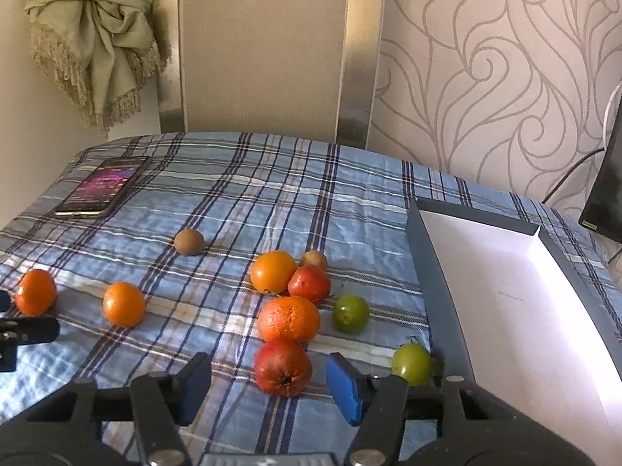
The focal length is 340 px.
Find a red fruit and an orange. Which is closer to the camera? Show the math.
Red fruit: at (281, 362), depth ≈ 18.4 cm
Orange: at (292, 318), depth ≈ 20.9 cm
Comparison: 18.4 < 20.9
Closer to the camera: red fruit
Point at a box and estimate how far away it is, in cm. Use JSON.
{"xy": [515, 320], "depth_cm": 24.2}
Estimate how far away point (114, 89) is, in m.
0.48
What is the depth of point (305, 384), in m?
0.19
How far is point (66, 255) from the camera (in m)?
0.30
